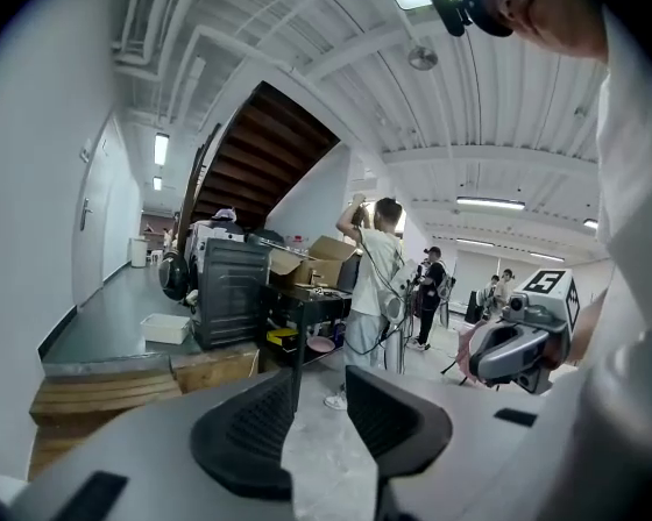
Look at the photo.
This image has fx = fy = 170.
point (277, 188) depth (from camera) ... 2.8 meters.
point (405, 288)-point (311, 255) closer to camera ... Point (405, 288).
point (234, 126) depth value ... 1.6 meters.
